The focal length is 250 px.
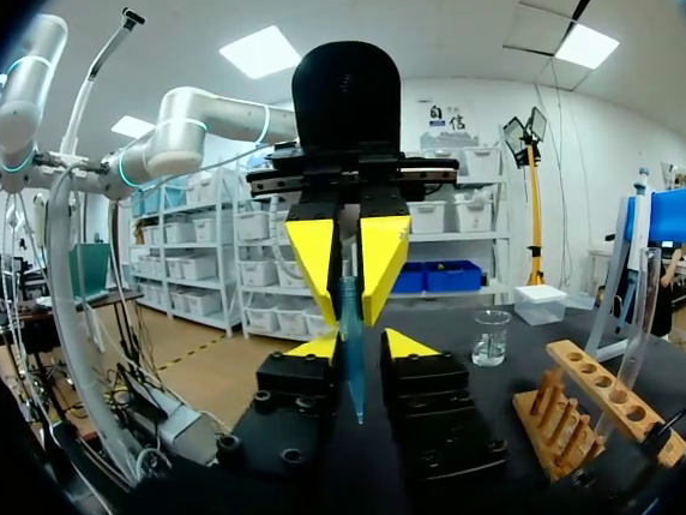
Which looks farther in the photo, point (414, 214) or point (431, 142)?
point (431, 142)

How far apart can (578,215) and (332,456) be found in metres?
2.925

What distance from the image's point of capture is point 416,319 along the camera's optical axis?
0.617 m

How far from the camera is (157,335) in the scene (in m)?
2.123

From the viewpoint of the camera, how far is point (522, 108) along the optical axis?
5.906 feet

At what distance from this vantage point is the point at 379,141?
0.487 feet

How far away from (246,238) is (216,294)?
107.9 centimetres

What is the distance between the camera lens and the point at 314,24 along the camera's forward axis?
4.458ft

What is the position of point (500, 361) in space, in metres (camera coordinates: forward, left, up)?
(0.332, -0.253, -0.178)

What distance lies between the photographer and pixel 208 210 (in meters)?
2.747

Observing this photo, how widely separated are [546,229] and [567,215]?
342mm

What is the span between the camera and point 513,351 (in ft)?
1.192

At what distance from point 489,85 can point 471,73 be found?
23.7 centimetres

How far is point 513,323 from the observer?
1.570 ft

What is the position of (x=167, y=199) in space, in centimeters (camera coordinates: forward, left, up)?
(268.0, 232.9, 69.7)

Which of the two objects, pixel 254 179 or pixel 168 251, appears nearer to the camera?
pixel 254 179

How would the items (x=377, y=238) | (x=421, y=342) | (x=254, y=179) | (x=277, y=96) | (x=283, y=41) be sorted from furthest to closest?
1. (x=277, y=96)
2. (x=283, y=41)
3. (x=421, y=342)
4. (x=254, y=179)
5. (x=377, y=238)

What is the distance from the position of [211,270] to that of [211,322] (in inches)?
24.89

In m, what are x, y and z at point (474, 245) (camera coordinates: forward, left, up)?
(2.143, -1.224, 0.099)

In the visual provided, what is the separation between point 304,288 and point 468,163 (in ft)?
5.391

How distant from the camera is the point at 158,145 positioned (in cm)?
36.8

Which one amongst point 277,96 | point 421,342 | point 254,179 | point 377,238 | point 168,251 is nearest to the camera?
point 377,238

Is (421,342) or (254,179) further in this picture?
(421,342)
